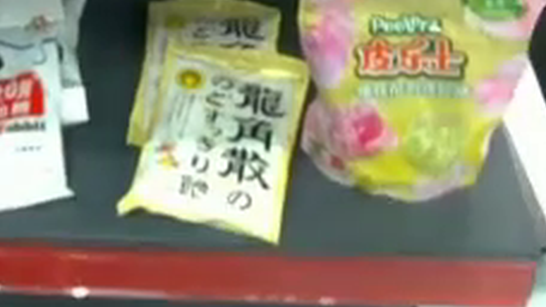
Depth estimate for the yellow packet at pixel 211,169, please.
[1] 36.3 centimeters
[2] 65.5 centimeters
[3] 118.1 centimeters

2

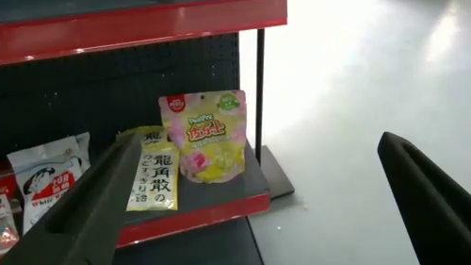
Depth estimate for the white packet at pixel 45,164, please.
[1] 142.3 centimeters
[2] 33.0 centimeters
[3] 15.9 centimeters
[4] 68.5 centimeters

4

